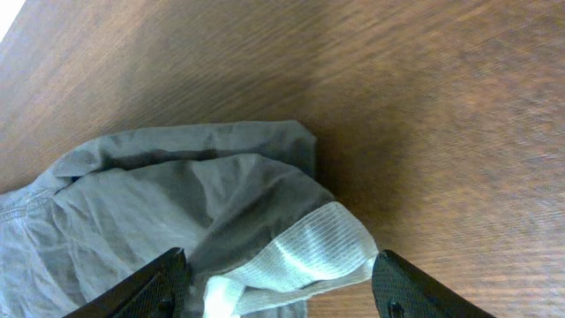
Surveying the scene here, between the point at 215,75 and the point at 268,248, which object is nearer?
the point at 268,248

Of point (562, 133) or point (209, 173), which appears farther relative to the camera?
point (209, 173)

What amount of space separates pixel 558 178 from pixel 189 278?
13.2 centimetres

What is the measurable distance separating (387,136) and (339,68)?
0.130 ft

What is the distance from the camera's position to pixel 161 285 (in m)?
0.074

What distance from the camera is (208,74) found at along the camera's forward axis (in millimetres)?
181

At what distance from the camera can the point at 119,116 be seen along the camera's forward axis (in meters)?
0.238

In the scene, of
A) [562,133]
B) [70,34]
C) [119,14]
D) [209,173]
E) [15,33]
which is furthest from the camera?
[15,33]

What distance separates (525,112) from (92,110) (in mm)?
307

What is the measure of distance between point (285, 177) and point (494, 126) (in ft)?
0.265

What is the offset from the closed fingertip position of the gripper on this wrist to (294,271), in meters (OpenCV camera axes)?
(0.006, 0.008, 0.012)

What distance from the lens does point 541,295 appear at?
0.099 meters

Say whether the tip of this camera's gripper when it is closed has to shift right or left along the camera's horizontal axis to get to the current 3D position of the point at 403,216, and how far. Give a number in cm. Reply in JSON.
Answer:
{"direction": "right", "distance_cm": 5.3}

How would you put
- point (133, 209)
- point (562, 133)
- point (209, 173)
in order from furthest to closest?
point (133, 209), point (209, 173), point (562, 133)

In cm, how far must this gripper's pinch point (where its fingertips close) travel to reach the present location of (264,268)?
1.6

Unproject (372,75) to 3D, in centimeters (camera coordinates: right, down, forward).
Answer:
(4.1, -3.7, 12.8)

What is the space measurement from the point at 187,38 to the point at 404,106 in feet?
0.481

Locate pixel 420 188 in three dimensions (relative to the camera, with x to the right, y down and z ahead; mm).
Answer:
(59, 13, 119)

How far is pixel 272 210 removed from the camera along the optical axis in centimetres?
11.3

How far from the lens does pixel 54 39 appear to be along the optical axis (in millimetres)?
300

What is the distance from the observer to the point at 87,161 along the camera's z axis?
0.623 feet

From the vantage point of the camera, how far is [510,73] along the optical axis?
0.102 meters

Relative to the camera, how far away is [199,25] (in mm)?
185

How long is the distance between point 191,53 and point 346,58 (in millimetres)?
108

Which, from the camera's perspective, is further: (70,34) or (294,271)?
(70,34)

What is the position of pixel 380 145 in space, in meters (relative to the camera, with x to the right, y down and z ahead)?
(0.044, -0.006, 0.127)

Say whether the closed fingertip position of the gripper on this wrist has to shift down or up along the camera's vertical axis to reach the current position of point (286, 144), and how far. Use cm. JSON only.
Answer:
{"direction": "up", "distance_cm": 4.1}
